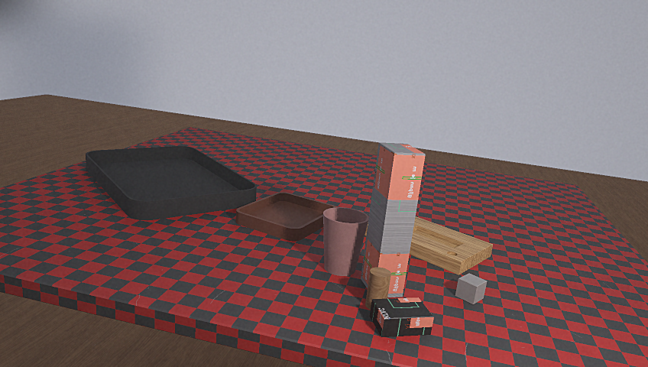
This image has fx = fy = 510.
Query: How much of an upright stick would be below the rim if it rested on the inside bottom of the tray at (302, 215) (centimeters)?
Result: 1.7 centimetres
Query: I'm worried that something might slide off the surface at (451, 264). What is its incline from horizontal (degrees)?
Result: 90 degrees
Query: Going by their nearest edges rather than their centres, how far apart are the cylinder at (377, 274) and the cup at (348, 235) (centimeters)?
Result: 6.7 centimetres
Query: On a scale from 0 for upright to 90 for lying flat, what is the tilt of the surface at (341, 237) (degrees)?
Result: 7 degrees
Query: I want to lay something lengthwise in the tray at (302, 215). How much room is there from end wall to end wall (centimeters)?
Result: 14.9 centimetres
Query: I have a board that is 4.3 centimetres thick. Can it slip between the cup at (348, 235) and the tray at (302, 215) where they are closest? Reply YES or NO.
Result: YES
